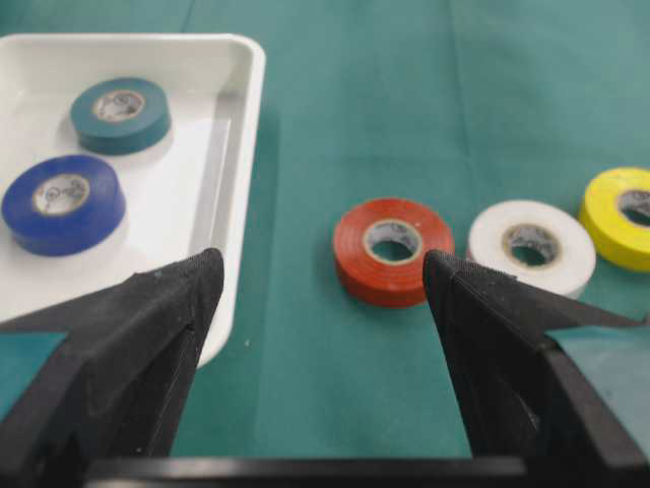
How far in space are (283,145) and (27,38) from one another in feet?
0.72

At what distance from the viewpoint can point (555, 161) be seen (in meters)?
0.48

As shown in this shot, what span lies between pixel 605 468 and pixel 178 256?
0.36 meters

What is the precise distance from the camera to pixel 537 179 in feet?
1.52

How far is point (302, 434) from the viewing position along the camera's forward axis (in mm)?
347

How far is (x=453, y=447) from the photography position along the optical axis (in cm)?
34.1

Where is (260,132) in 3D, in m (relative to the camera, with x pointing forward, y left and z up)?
(0.499, 0.042, 0.082)

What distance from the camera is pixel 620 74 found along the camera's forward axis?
0.54 m

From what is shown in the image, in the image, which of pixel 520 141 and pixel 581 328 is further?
pixel 520 141

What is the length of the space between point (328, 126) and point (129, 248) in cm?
17.9

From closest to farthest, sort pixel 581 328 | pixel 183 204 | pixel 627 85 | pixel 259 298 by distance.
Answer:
pixel 581 328
pixel 259 298
pixel 183 204
pixel 627 85

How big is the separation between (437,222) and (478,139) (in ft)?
0.36

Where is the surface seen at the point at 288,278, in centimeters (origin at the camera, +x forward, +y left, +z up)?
(41.2, 1.7, -2.5)

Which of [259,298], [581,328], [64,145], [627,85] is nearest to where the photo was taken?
[581,328]

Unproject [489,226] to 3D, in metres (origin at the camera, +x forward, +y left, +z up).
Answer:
(0.412, -0.111, 0.008)

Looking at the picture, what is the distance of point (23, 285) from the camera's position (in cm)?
40.8

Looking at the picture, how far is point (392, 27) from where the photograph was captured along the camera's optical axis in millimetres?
586

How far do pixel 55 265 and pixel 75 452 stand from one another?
35.8cm

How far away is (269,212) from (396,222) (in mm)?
90

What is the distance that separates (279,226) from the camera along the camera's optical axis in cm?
43.9

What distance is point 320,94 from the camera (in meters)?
0.53

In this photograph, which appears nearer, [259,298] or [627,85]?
[259,298]

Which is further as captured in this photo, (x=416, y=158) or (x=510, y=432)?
(x=416, y=158)
